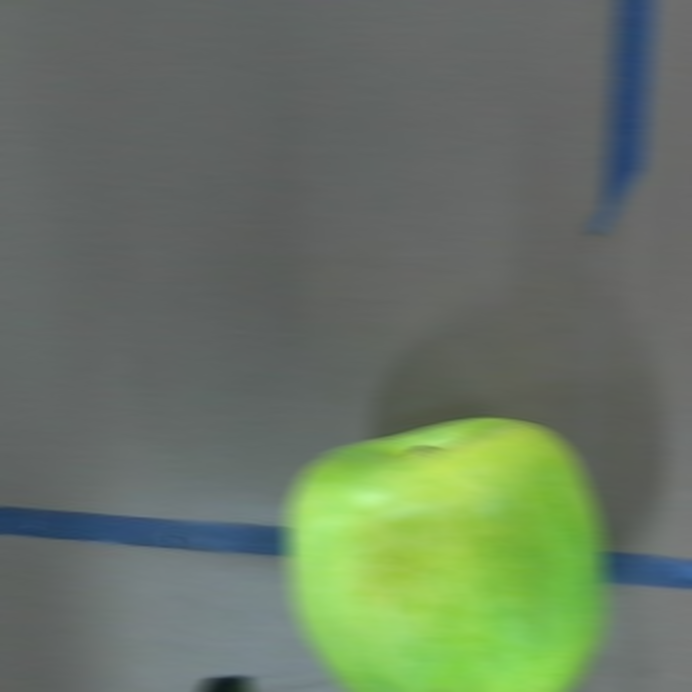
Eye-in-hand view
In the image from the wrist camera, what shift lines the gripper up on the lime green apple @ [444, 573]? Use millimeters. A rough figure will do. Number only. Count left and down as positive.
[8, -15]
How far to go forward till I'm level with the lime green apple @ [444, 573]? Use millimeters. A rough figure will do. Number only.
28
